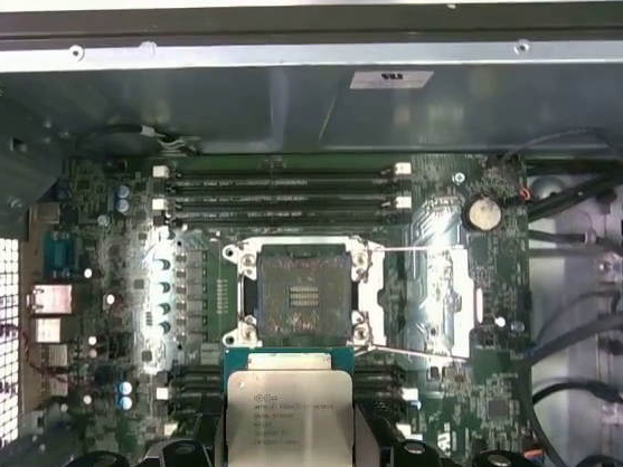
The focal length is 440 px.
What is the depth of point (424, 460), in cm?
10.1
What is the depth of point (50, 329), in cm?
25.9
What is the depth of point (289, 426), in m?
0.145
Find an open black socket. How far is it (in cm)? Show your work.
Location: (301, 296)
Endpoints: (243, 294), (357, 294)
Size in the image = 357 - 243 = 114 px
True size ≈ 7.2 cm
Distance from the camera = focal length * true size / size in the image = 440 * 7.2 / 114 = 27.8 cm
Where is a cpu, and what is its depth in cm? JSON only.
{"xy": [288, 428], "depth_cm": 14.5}
